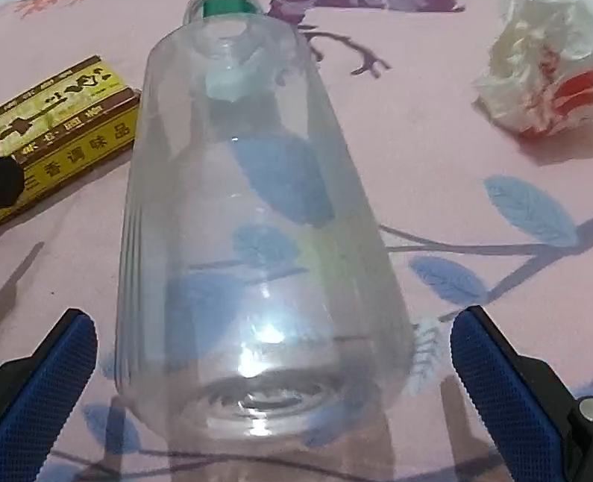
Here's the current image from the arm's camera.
Q1. distance camera pixel (578,7)
I need it in cm.
A1. Pixel (578,7) sits 16.4cm from the camera.

Q2. Camera-to-pixel (174,462) range (cm)?
A2. From the viewpoint of this photo, pixel (174,462) is 12.1cm away.

Q3. How far is pixel (450,47) from pixel (561,76) (cm)?
A3. The actual distance between pixel (450,47) and pixel (561,76) is close to 10.7cm.

Q4. Range to pixel (363,16) (cm)?
A4. Relative to the camera, pixel (363,16) sits at a depth of 28.5cm.

Q5. Looking at this photo, what's the depth of pixel (450,47) (cm)?
A5. From the viewpoint of this photo, pixel (450,47) is 25.6cm away.

Q6. I need to know: is pixel (39,160) over 7.3cm from the camera? Write 1 for yes and 0 for no.
A6. 1

Q7. How far does pixel (561,76) lie from the point of view of this shot (cm)?
A7. From the lens, pixel (561,76) is about 16.4cm away.

Q8. Estimate the camera's range to pixel (95,441). I need it in cm.
A8. Along the camera's viewing axis, pixel (95,441) is 12.4cm out.

